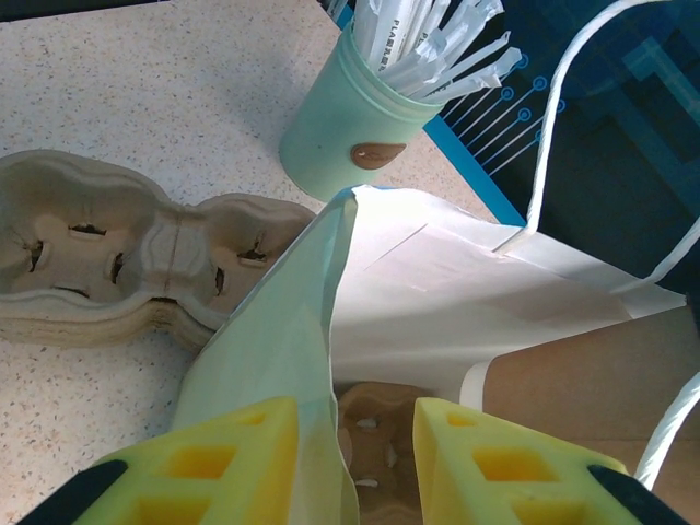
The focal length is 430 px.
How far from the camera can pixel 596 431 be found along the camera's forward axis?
0.14 metres

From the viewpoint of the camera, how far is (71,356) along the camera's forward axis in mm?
291

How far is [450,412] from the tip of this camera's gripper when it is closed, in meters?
0.02

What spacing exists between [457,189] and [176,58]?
374 mm

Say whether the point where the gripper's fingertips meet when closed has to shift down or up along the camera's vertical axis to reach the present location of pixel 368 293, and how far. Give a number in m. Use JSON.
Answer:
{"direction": "up", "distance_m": 0.021}

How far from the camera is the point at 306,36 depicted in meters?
0.55

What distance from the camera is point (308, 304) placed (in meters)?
0.11

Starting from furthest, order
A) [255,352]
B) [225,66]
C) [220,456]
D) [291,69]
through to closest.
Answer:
[291,69], [225,66], [255,352], [220,456]

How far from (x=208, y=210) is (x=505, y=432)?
0.811 feet

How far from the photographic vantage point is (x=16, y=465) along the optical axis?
0.26 meters

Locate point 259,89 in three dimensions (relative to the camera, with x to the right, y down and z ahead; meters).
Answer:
(-0.101, -0.194, 0.477)

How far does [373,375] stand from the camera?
1.103ft

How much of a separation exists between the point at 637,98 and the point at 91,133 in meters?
0.57

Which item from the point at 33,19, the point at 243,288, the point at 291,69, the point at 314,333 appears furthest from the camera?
the point at 291,69

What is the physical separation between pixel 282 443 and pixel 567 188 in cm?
61.0

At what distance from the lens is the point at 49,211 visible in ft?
0.87

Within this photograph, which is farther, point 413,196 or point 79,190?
point 79,190

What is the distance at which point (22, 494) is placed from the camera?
0.826 feet

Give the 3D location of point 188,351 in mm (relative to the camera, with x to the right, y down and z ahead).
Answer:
(-125, 70, 329)

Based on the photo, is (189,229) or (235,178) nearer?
(189,229)

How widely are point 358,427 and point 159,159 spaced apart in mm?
296

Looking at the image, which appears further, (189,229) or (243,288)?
(243,288)

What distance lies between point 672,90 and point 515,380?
1.556ft

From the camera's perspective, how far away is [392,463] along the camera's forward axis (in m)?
0.37

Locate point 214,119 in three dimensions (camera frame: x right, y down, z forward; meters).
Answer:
(-0.137, -0.144, 0.430)

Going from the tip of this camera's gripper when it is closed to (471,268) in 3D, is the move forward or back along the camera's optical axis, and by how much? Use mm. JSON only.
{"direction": "forward", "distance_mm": 68}

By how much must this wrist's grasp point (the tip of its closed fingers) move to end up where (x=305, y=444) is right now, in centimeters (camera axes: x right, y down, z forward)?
(-1.1, 0.6, 0.0)
